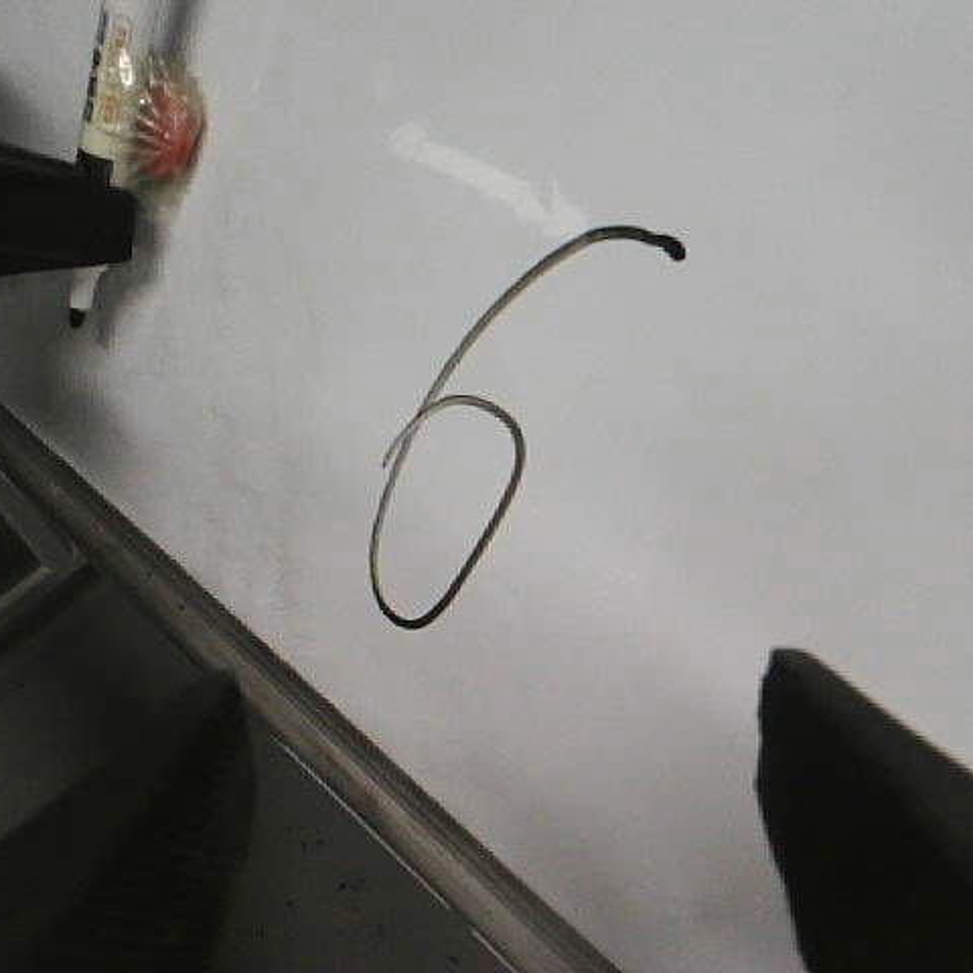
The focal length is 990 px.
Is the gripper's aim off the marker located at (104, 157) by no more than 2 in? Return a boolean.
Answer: False
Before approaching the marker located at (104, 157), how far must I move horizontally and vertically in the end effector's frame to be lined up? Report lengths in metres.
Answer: left by 0.120, up by 0.052
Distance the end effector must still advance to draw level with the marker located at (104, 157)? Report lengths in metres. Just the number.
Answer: 0.224
